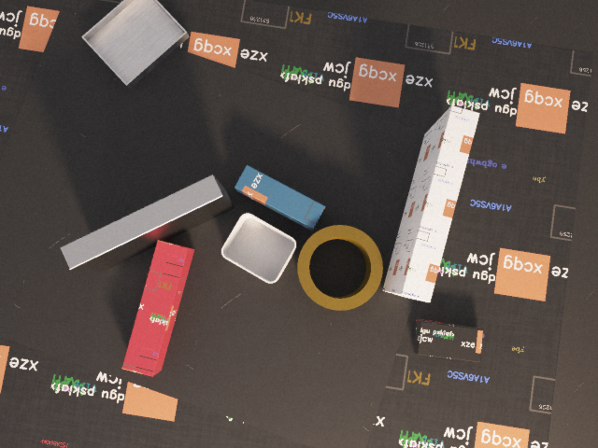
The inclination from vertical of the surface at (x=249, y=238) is 90 degrees.
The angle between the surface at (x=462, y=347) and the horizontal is 0 degrees.
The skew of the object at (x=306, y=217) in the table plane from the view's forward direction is 66 degrees.
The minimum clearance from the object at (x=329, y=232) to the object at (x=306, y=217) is 0.6 centimeters.
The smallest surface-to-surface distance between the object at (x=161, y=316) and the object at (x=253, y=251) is 4.1 centimeters.
